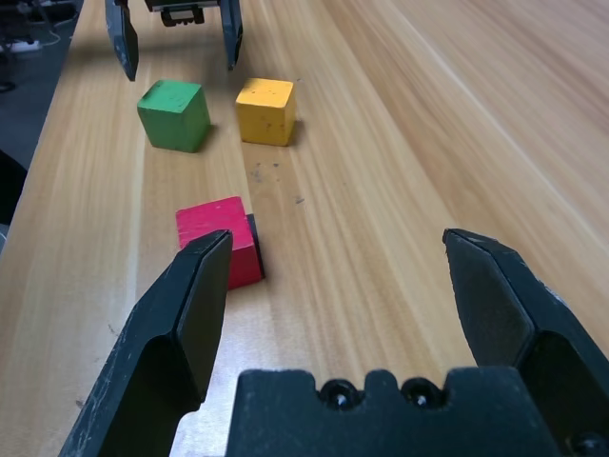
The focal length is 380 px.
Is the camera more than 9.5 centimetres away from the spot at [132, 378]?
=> no
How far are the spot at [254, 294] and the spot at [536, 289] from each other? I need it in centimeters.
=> 16.9 centimetres
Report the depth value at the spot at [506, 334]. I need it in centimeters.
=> 8.6 centimetres
